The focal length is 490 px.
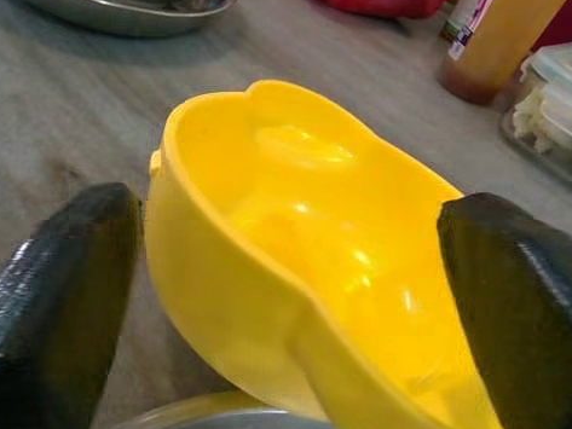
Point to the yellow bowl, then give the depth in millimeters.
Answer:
(311, 237), 185 millimeters

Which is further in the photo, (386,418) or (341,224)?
(341,224)

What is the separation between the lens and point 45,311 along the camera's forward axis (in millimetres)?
60

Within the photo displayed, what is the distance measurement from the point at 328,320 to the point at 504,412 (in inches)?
1.25

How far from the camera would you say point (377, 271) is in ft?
0.591

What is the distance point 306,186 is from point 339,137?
0.022 m

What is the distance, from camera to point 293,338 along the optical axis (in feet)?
0.341

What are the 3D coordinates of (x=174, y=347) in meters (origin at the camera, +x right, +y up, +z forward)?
(-0.035, -0.041, 0.154)

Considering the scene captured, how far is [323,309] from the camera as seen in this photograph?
3.71 inches

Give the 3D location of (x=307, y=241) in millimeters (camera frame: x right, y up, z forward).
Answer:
(8, -10, 184)

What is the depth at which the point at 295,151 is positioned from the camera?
18.2 cm

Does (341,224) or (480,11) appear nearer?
(341,224)

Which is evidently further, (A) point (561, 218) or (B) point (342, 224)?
(A) point (561, 218)

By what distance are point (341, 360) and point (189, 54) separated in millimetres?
234

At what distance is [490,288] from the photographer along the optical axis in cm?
8.2

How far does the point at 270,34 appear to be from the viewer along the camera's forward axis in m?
0.341

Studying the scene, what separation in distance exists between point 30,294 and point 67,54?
0.217 meters

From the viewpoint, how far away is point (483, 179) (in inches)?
11.91
